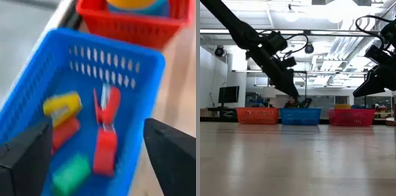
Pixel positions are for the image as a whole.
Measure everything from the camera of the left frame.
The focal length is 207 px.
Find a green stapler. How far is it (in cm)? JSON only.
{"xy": [71, 174], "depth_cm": 16.8}
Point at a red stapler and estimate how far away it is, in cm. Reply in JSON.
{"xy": [106, 132], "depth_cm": 17.9}
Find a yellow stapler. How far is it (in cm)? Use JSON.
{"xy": [62, 106], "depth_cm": 19.6}
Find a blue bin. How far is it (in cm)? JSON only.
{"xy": [143, 55], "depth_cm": 17.4}
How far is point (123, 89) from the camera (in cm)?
21.2
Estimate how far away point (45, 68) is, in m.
0.200
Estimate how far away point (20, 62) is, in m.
1.308
